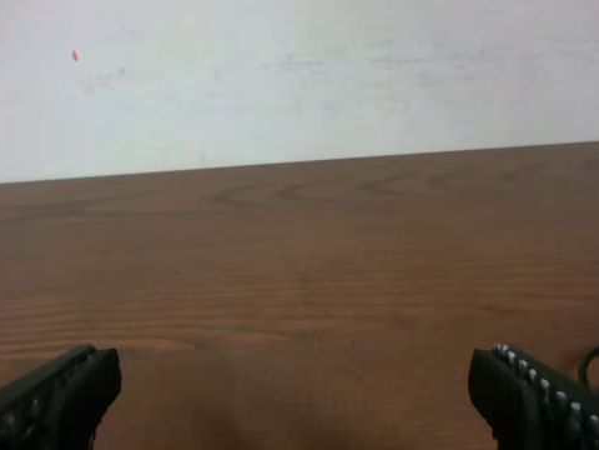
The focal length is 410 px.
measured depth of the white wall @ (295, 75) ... 55.2 cm.
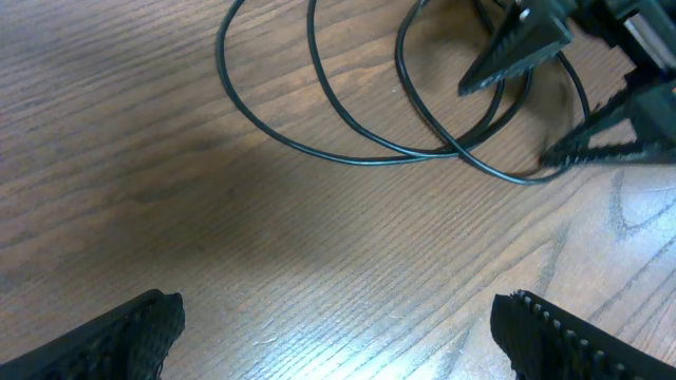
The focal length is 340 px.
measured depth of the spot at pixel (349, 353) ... 20.6 cm.
